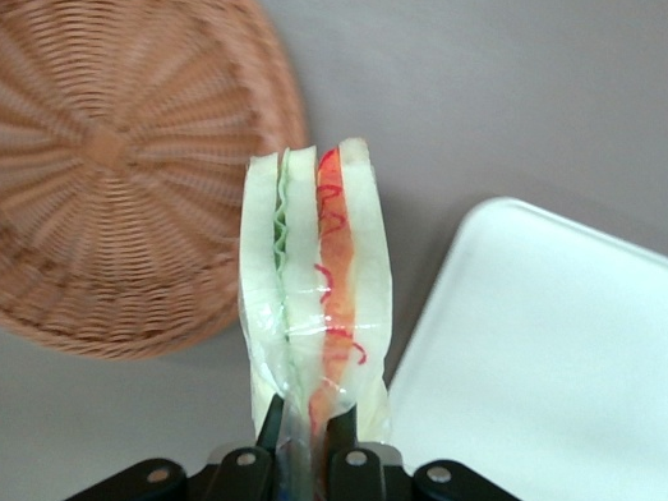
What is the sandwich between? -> The sandwich is between the gripper's jaws, with the wicker basket to its left and the white tray to its right.
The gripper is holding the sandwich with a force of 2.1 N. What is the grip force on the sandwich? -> The grip force on the sandwich is 2.1 N.
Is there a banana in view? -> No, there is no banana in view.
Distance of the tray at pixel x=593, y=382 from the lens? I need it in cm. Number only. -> 39.7
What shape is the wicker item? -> Round.
